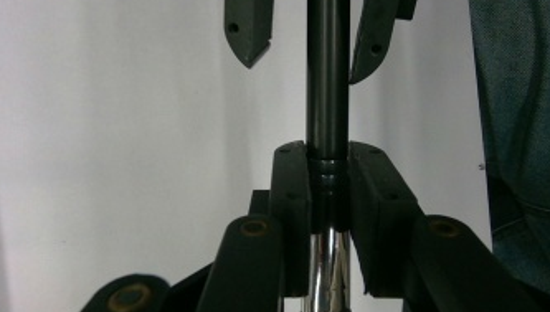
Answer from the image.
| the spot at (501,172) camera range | 27.9 cm |
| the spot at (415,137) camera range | 18.5 cm |
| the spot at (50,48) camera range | 21.3 cm |
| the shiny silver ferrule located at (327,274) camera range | 9.0 cm |
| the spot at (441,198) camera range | 18.4 cm |
